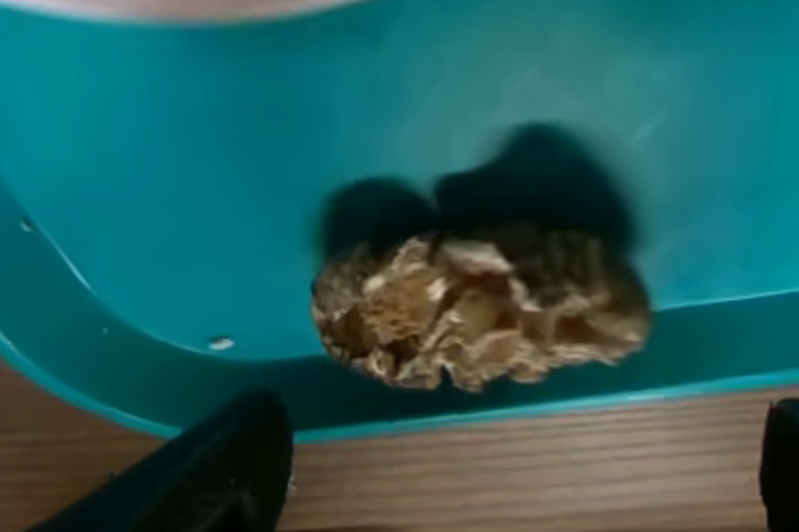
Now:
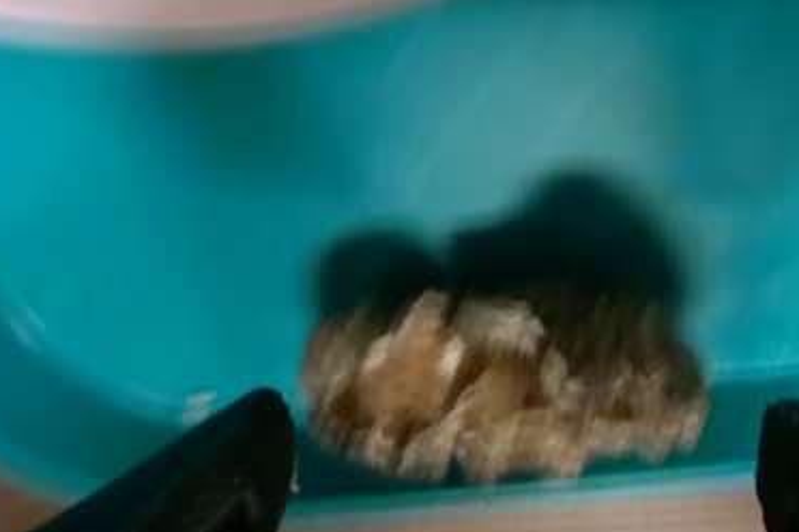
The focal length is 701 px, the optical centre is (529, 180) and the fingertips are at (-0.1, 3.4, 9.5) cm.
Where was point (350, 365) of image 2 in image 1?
[349, 303]
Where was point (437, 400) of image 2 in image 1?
[424, 325]
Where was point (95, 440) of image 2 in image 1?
[135, 371]
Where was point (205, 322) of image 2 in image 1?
[227, 269]
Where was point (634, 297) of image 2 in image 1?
[581, 235]
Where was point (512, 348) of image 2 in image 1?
[483, 281]
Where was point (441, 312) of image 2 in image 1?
[423, 255]
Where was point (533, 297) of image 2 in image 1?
[498, 240]
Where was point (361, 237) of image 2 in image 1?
[360, 185]
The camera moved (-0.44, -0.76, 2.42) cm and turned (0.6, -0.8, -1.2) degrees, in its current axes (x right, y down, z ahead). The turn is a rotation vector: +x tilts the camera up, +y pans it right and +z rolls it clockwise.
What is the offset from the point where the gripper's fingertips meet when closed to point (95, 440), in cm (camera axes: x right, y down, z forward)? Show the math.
In image 1: (135, 371)
Lens distortion: small
Corrected for the turn = (135, 371) rotated by (-0.6, 0.8, 1.2) degrees = (143, 369)
Disparity in y = 369 - 440 = -71 px
Pixels from centre = 369 - 180 = 189 px
Depth = (focal length * move down - pixels from centre * move ahead) / disparity = (701 * (-0.76) - 189 * 2.42) / (-71) = (-532.76 - 457.38) / (-71) = -990.14 / (-71) = 13.9 cm
Right of the camera = (x - centre x) * depth / focal length = (95 - 529) * 13.9 / 701 = -8.6 cm
Down from the camera = (y - centre y) * depth / focal length = (440 - 180) * 13.9 / 701 = 5.2 cm
From the fingertips = (right, down, depth) - fingertips = (-8.6, 5.2, 13.9) - (-0.1, 3.4, 9.5) = (-8.5, 1.8, 4.4) cm
Between the fingers? no
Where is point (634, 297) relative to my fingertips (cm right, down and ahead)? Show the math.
In image 1: (581, 235)
Lens distortion: small
Corrected for the turn = (581, 235) rotated by (-0.6, 0.8, 1.2) degrees = (590, 244)
Disparity in y = 244 - 297 = -53 px
Pixels from centre = 244 - 180 = 64 px
Depth = (focal length * move down - pixels from centre * move ahead) / disparity = (701 * (-0.76) - 64 * 2.42) / (-53) = (-532.76 - 154.88) / (-53) = -687.64 / (-53) = 13.0 cm
Right of the camera = (x - centre x) * depth / focal length = (634 - 529) * 13.0 / 701 = 1.9 cm
Down from the camera = (y - centre y) * depth / focal length = (297 - 180) * 13.0 / 701 = 2.2 cm
From the fingertips = (right, down, depth) - fingertips = (1.9, 2.2, 13.0) - (-0.1, 3.4, 9.5) = (2.0, -1.2, 3.5) cm
Between the fingers? no
